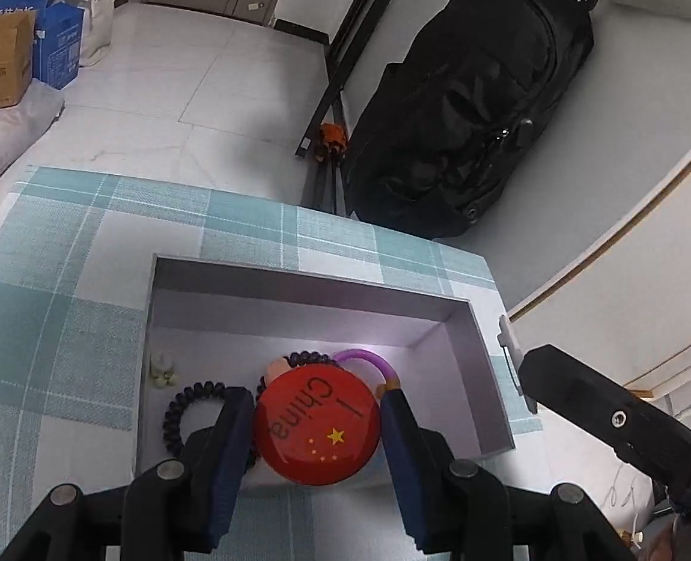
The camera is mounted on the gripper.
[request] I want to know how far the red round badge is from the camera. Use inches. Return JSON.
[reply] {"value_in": 4.3}
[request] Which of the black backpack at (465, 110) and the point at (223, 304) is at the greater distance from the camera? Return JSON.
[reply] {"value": "black backpack at (465, 110)"}
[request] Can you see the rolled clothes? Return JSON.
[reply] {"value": false}
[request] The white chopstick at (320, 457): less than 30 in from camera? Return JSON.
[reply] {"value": null}
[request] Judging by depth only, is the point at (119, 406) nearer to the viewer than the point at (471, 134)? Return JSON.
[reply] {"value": true}
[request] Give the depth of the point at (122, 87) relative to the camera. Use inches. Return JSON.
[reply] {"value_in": 38.0}
